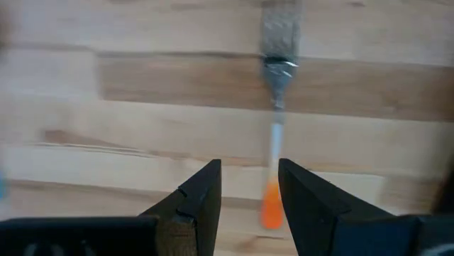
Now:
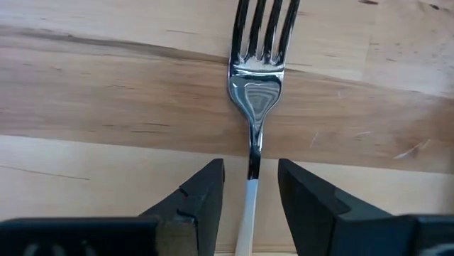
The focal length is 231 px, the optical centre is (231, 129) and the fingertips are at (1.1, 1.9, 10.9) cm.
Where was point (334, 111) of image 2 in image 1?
[334, 80]
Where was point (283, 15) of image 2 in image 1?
[290, 23]
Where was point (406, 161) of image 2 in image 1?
[391, 111]
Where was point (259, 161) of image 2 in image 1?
[283, 114]
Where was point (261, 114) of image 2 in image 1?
[282, 85]
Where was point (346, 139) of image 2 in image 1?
[344, 97]
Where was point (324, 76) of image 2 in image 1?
[327, 59]
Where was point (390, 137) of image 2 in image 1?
[377, 95]
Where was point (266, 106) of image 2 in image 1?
[285, 82]
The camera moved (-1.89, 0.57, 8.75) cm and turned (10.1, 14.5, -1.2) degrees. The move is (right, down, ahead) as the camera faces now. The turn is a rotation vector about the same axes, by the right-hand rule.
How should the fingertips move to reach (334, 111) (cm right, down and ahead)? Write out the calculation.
Match in image 1: (334, 80)
Lens distortion: small
With the camera's turn undone = (334, 80) rotated by (-10.1, -14.5, 1.2) degrees = (269, 125)
Shift in x = 269 - 334 = -65 px
Pixels from centre = 269 - 231 = 38 px
Depth = (focal length * move right - pixels from centre * move ahead) / shift = (231 * (-1.89) - 38 * 8.75) / (-65) = (-436.59 - 332.5) / (-65) = -769.09 / (-65) = 11.8 cm
Right of the camera = (x - centre x) * depth / focal length = (334 - 231) * 11.8 / 231 = 5.3 cm
Down from the camera = (y - centre y) * depth / focal length = (111 - 129) * 11.8 / 231 = -0.9 cm
Offset = (right, down, depth) - fingertips = (5.3, -0.9, 11.8) - (1.1, 1.9, 10.9) = (4.2, -2.8, 0.9) cm
Between the fingers? no
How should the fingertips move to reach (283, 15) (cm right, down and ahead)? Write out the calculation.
Match in image 1: (290, 23)
Lens distortion: small
With the camera's turn undone = (290, 23) rotated by (-10.1, -14.5, 1.2) degrees = (230, 72)
Shift in y = 72 - 15 = 57 px
Pixels from centre = 72 - 129 = -57 px
Depth = (focal length * move down - pixels from centre * move ahead) / shift = (231 * 0.57 - (-57) * 8.75) / 57 = (131.67 - (-498.75)) / 57 = 630.42 / 57 = 11.1 cm
Right of the camera = (x - centre x) * depth / focal length = (283 - 231) * 11.1 / 231 = 2.5 cm
Down from the camera = (y - centre y) * depth / focal length = (15 - 129) * 11.1 / 231 = -5.5 cm
Offset = (right, down, depth) - fingertips = (2.5, -5.5, 11.1) - (1.1, 1.9, 10.9) = (1.4, -7.4, 0.2) cm
Between the fingers? no
